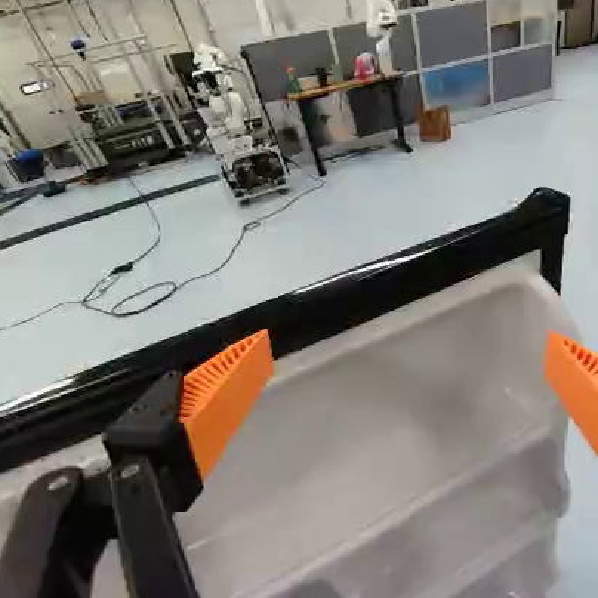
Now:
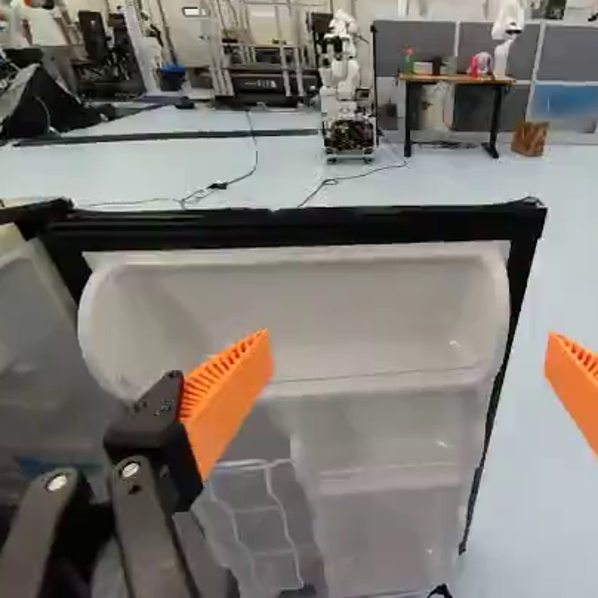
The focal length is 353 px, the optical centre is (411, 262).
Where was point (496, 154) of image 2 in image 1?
[409, 148]
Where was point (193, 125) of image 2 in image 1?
[70, 210]
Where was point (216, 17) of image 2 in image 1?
[62, 86]
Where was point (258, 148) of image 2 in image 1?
[155, 213]
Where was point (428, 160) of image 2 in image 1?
[346, 173]
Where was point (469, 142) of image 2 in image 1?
[379, 144]
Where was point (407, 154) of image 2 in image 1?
[322, 173]
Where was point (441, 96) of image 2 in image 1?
[337, 106]
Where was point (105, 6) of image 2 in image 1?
out of view
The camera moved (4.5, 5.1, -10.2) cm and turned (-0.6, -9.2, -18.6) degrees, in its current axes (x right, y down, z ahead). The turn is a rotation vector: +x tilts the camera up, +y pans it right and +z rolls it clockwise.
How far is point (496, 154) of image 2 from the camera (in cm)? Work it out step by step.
Match in image 1: (409, 148)
Lens distortion: small
With the camera's turn undone = (409, 148) rotated by (0.6, 9.2, 18.6) degrees = (503, 156)
Parallax in x = 503 - 496 = 7 px, too small to triangulate
Estimated depth ≈ 351.8 cm
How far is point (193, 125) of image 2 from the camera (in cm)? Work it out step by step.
Match in image 1: (70, 210)
Lens distortion: too large to triangulate
Estimated depth ≈ 438.9 cm
